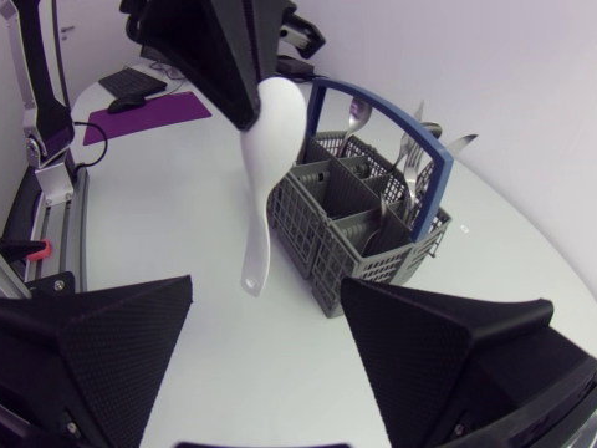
Which is nearer to us in this shot, the point at <326, 298> or the point at <143, 411>?
=> In the depth comparison of the point at <326, 298> and the point at <143, 411>, the closer one is the point at <143, 411>.
Which is nearer to us in this shot, the point at <167, 276> or the point at <282, 55>?
=> In the depth comparison of the point at <167, 276> and the point at <282, 55>, the closer one is the point at <167, 276>.
Which is nearer to us in this shot, the point at <217, 305> or the point at <311, 60>?
=> In the depth comparison of the point at <217, 305> and the point at <311, 60>, the closer one is the point at <217, 305>.
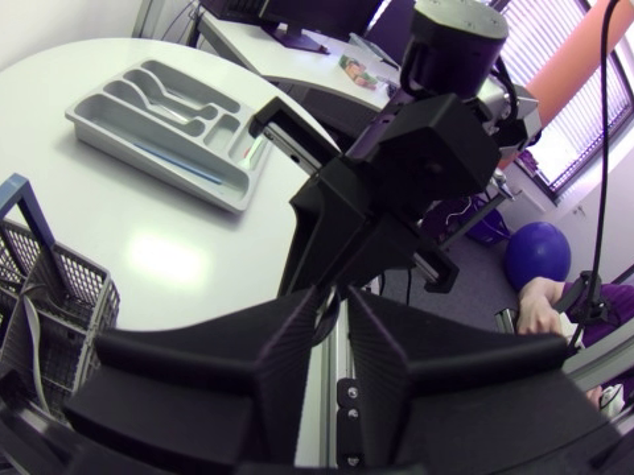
Which is nearer to us in this shot, the point at <288, 131> or the point at <293, 106>?
=> In the depth comparison of the point at <288, 131> and the point at <293, 106>, the closer one is the point at <288, 131>.
Which is nearer to us in this shot, the point at <358, 246> or the point at <229, 256>?
=> In the depth comparison of the point at <358, 246> and the point at <229, 256>, the closer one is the point at <358, 246>.
Which is nearer to us in this shot, the point at <429, 221> or the point at <149, 314>?
=> In the depth comparison of the point at <429, 221> and the point at <149, 314>, the closer one is the point at <149, 314>.
